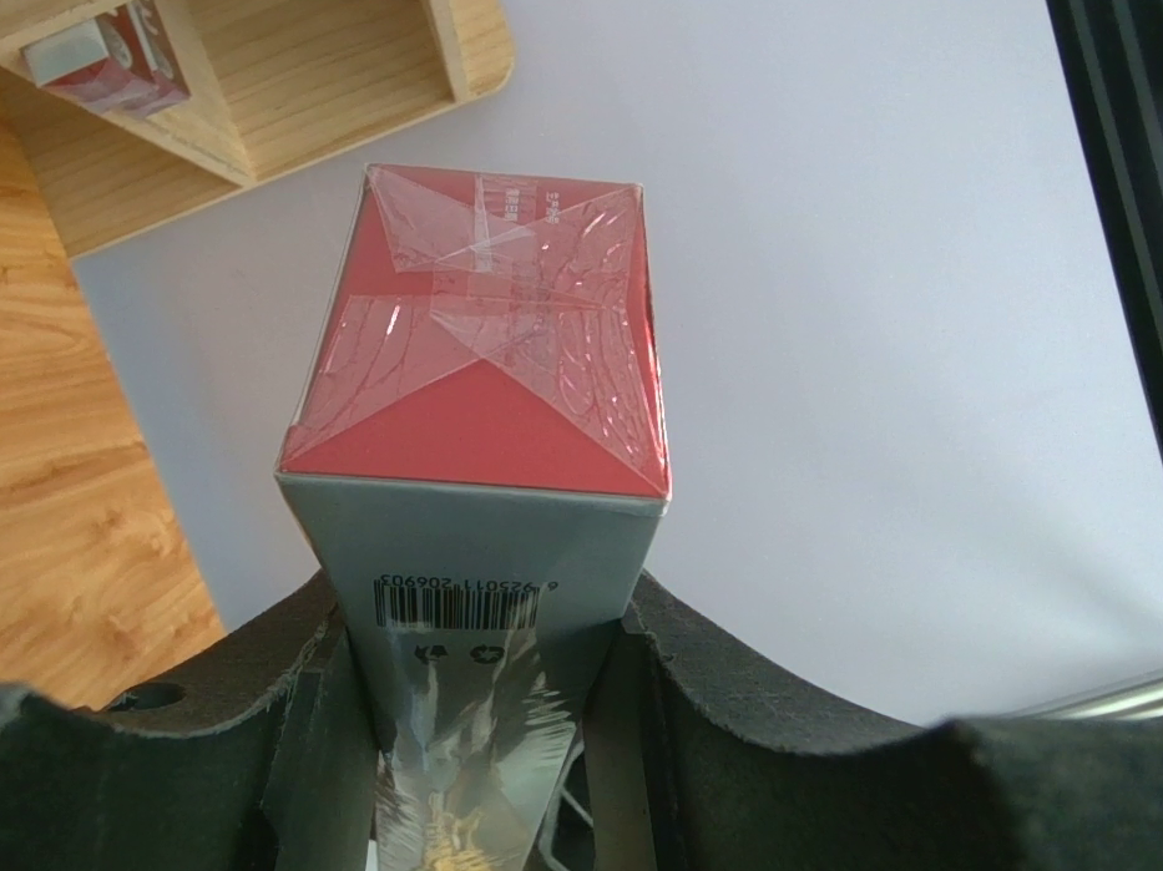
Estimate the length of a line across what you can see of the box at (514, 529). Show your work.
Real size ≈ 3.6 cm
Edge pixels: (293, 512), (651, 540)
Size in pixels = √((651 − 293)² + (540 − 512)²) = 359 px
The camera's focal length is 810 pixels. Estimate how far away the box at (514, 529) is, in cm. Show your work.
Depth = focal length × real size ÷ size in pixels = 810 × 3.6 ÷ 359 = 8.1 cm
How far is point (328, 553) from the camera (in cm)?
8.6
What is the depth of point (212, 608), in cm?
80.2
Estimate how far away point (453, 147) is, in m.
0.77
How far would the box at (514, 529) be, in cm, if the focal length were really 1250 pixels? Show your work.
Depth = focal length × real size ÷ size in pixels = 1250 × 3.6 ÷ 359 = 12.5 cm
